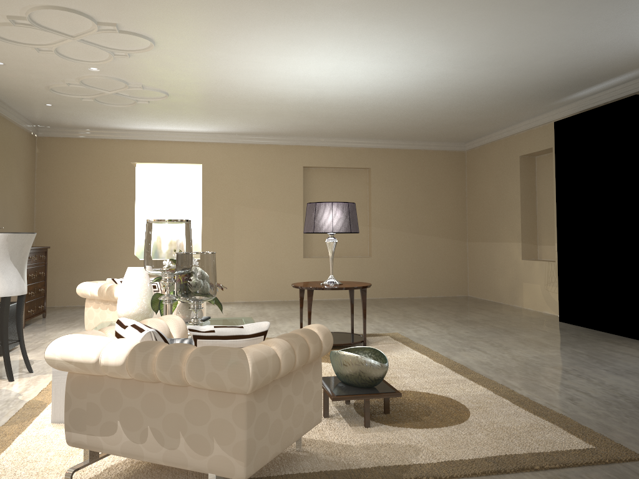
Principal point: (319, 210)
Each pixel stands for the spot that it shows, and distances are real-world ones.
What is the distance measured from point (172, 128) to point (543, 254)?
16.7 ft

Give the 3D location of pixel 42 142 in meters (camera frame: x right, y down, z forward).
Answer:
(-3.70, -0.90, 7.38)

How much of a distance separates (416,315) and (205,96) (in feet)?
11.1

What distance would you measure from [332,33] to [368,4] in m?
0.54

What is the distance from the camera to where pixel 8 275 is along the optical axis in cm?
352

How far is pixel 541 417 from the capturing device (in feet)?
8.87

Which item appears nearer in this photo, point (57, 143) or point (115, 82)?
point (115, 82)

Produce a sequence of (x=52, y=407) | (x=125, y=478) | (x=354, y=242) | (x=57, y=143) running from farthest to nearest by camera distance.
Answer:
(x=354, y=242) > (x=57, y=143) > (x=52, y=407) > (x=125, y=478)

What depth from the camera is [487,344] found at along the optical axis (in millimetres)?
4623

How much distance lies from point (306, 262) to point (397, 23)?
473 centimetres

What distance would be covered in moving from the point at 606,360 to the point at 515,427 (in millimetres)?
1881

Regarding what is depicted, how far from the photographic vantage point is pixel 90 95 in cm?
569

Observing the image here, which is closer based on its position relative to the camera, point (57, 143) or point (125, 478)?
point (125, 478)

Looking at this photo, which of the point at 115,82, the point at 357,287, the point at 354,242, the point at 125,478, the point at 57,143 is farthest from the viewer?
the point at 354,242

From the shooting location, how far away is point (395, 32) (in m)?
3.97

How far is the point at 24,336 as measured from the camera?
16.7ft

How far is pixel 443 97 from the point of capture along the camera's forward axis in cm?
580

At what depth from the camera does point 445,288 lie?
8411 mm

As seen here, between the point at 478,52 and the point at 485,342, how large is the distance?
7.92 feet

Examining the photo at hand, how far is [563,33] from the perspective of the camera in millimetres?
3988

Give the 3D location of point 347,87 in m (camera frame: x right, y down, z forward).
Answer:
(0.28, -1.20, 5.39)

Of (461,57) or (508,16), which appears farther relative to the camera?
(461,57)

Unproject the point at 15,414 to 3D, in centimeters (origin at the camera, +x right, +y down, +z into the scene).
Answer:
(-152, 102, 276)
